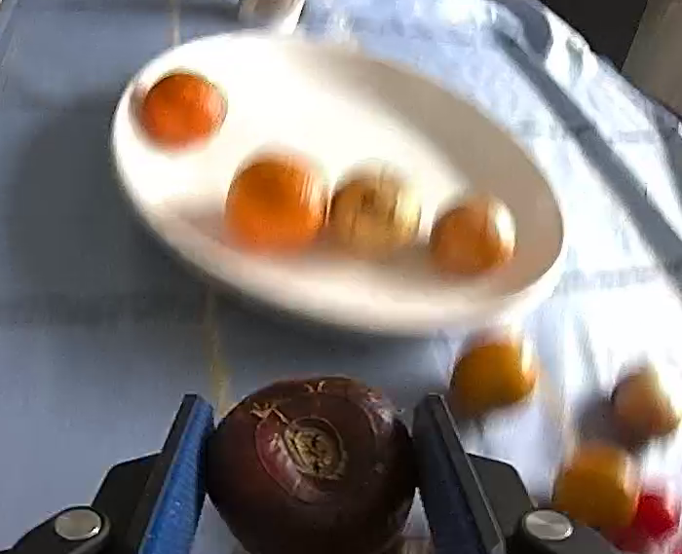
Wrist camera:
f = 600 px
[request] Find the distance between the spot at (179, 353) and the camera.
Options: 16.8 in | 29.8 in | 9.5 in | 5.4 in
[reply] 9.5 in
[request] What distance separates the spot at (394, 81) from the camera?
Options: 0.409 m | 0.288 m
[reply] 0.409 m
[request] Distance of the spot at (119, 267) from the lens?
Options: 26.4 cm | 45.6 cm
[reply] 26.4 cm
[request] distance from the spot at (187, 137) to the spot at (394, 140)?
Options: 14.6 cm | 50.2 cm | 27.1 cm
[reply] 14.6 cm
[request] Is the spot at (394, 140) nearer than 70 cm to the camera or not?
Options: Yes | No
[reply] Yes
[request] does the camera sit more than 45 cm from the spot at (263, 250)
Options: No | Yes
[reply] No
